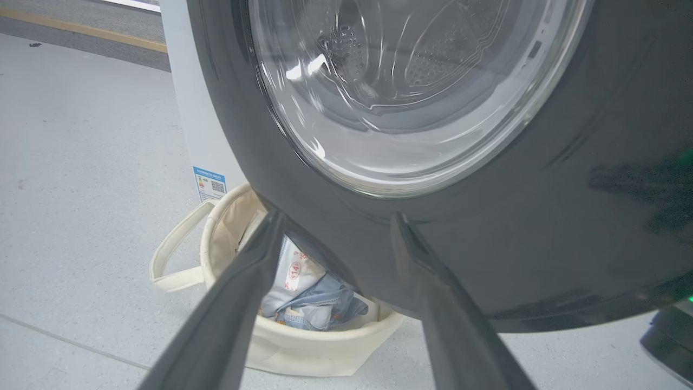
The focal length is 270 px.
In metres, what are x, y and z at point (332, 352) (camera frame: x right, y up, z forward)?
(-0.014, -0.219, 0.357)

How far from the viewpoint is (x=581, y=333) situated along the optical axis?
59.3cm

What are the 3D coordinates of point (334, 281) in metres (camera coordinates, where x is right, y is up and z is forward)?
(-0.011, -0.121, 0.354)

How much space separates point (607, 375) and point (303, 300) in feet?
2.294

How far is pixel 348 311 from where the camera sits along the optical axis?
391mm

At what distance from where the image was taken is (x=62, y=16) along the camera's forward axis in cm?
96.6

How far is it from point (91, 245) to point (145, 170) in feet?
0.785

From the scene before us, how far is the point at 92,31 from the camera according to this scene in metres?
1.028

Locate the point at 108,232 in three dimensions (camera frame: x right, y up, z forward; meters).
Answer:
(-0.496, -0.091, 0.555)

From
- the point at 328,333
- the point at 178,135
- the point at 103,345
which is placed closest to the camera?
the point at 328,333

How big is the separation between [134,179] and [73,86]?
62.1 centimetres

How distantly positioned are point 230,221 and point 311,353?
22.4 centimetres

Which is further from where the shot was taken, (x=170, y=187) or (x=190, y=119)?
(x=170, y=187)

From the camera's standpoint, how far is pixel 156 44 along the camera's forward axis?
112.4cm

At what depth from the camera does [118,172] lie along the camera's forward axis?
68.2 centimetres

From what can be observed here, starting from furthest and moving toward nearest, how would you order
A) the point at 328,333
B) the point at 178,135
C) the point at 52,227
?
the point at 178,135, the point at 52,227, the point at 328,333

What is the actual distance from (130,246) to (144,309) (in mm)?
150

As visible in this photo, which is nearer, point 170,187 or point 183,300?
point 183,300

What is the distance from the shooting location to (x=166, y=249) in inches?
15.95

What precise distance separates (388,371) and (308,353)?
0.196 meters

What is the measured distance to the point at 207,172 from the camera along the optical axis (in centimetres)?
53.4

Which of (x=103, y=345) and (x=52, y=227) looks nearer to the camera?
(x=103, y=345)

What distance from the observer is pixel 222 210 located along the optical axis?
1.279ft
